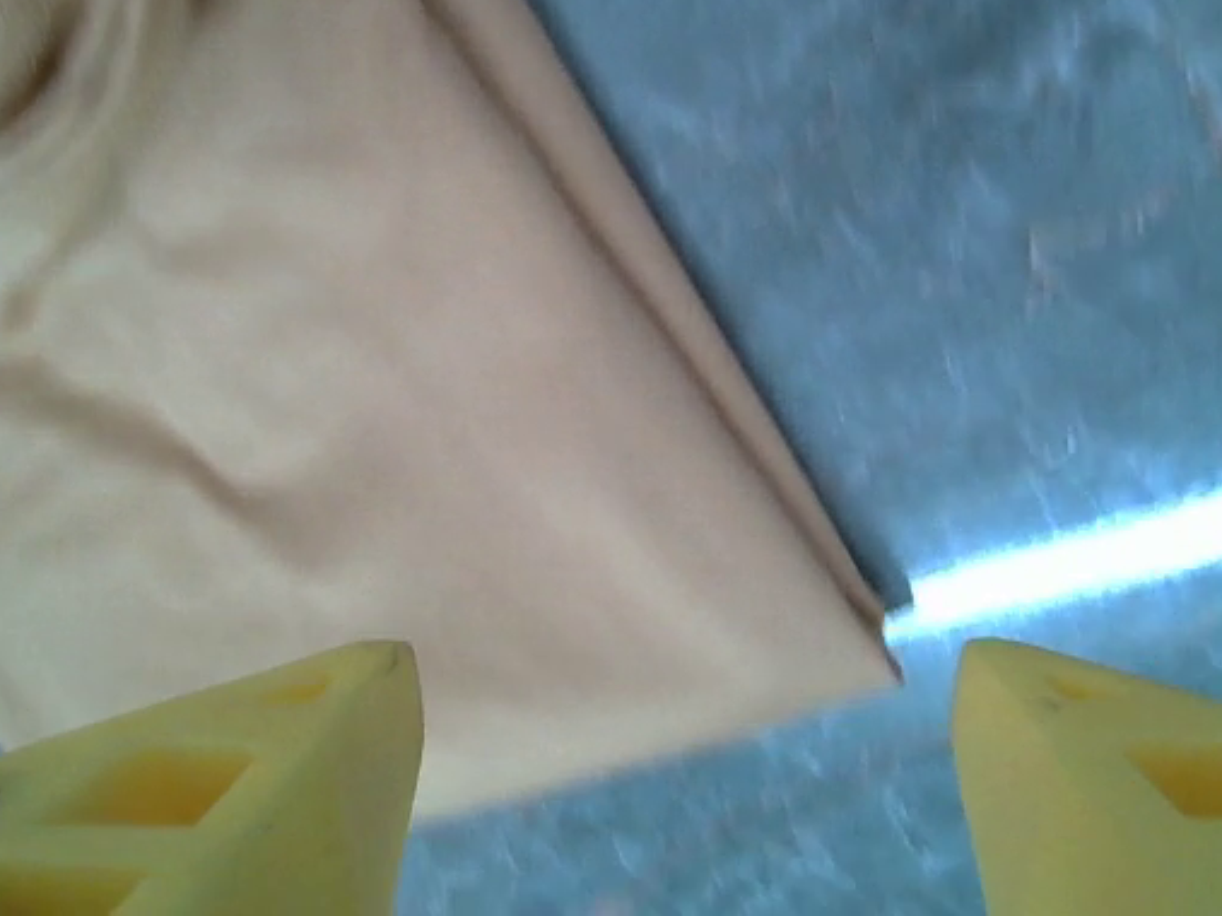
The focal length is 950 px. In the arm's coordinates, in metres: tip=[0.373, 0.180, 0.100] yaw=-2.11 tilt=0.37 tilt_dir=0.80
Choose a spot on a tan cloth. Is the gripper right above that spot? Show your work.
Tan cloth: at (312, 343)
Spot straight below the gripper: (849, 372)
Offset right in the picture ≈ -0.102 m
Offset up in the picture ≈ -0.003 m
Picture right, in the arm's axes = (cos(yaw), sin(yaw)) = (cos(-2.11), sin(-2.11)) = (-0.513, -0.858)
Picture up, in the arm's axes = (-sin(yaw), cos(yaw)) = (0.858, -0.513)
Move = offset right × picture right + offset up × picture up = -0.102 × (-0.513, -0.858) + (-0.003) × (0.858, -0.513) = (0.050, 0.089) m
Target = tip + move = (0.373, 0.180) + (0.050, 0.089) = (0.423, 0.269) m
Distance to move = √(0.050² + 0.089²) = 0.102 m
Lined up (within 0.02 m)? 0.102 ≥ 0.02, so no
